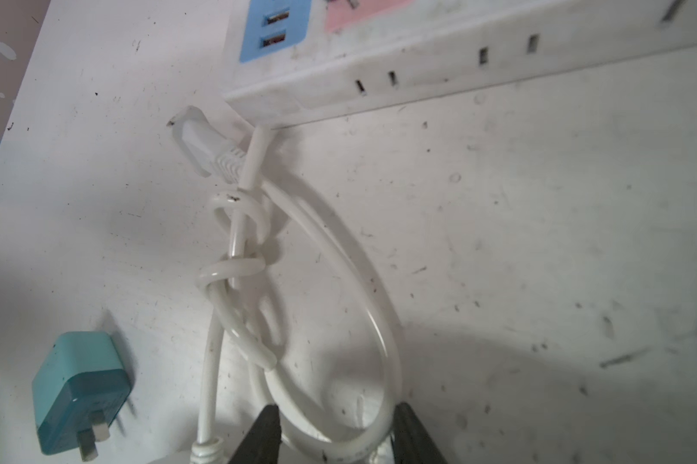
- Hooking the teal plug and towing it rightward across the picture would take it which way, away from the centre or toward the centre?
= toward the centre
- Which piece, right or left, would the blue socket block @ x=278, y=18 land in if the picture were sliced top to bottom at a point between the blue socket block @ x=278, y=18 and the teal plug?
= right
